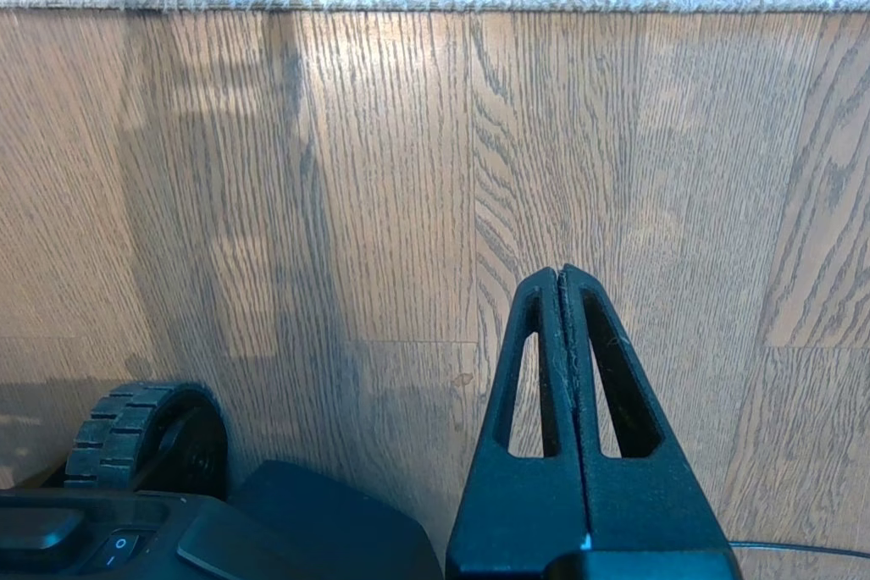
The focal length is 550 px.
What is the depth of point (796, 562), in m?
0.587
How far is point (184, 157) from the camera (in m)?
0.438
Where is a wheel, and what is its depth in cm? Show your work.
Pixel: (152, 430)
Opposite edges: (78, 432), (225, 440)
Size in the image = √((225 − 78)² + (440 − 432)²) = 147 px
Real size ≈ 12.6 cm
Distance from the camera = focal length × real size ÷ size in the image = 550 × 12.6 ÷ 147 = 47.1 cm
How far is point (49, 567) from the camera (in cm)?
31.9
